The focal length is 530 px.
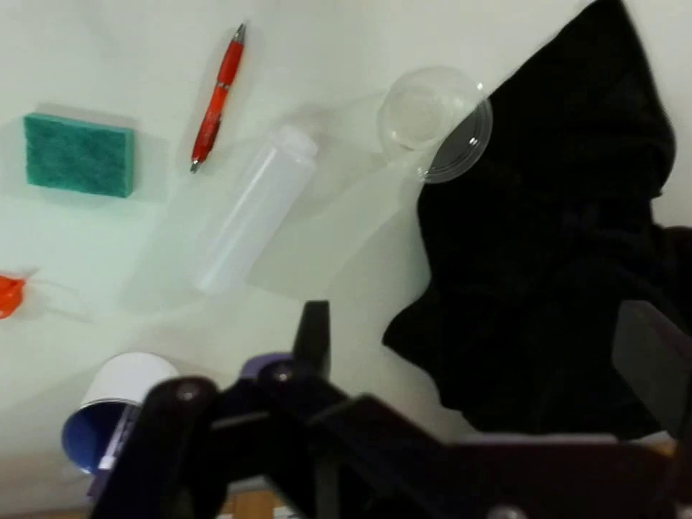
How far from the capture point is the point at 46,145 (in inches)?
17.93

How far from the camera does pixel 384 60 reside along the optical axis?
0.48 m

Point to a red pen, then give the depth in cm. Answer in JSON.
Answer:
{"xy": [218, 101], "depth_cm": 46.8}

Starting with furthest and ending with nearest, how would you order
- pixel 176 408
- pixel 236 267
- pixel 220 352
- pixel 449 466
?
pixel 220 352 > pixel 236 267 > pixel 176 408 > pixel 449 466

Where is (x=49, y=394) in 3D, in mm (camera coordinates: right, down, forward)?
(-319, 146, 587)

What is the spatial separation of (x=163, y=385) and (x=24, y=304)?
0.51 m

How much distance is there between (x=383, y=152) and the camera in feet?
1.68

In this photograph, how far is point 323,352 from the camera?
12.9cm

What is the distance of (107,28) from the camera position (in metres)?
0.45

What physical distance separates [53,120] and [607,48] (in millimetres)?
497

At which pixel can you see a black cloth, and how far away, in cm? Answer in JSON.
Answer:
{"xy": [555, 253], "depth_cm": 50.5}

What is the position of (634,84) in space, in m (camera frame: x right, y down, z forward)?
(0.278, -0.168, 0.497)

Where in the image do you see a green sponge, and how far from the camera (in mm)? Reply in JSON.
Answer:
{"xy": [80, 154], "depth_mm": 462}

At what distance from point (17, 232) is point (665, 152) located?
1.982 feet

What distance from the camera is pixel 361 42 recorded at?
0.47 metres

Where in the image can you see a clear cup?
[422, 119]

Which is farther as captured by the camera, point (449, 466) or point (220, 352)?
point (220, 352)

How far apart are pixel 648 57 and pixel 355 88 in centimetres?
29.0

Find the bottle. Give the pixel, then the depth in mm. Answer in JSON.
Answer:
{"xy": [257, 210], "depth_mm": 495}

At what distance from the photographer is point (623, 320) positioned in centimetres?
15.2

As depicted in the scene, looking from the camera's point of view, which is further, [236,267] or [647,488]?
[236,267]

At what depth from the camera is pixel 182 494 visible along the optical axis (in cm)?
8.4
